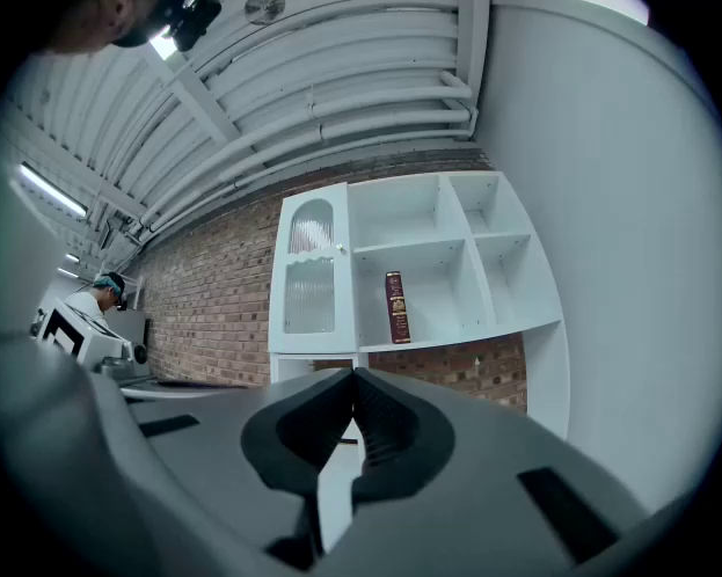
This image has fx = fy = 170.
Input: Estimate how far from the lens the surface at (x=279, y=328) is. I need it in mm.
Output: About 535 millimetres.
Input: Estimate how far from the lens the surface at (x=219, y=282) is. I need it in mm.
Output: About 1085 millimetres.
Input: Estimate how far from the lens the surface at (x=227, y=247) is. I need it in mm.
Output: About 1166 millimetres.
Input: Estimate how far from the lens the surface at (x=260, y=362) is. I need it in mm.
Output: About 858 millimetres.
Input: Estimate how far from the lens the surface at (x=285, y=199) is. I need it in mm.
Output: About 697 millimetres.
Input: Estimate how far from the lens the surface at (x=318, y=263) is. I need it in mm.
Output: About 581 millimetres.
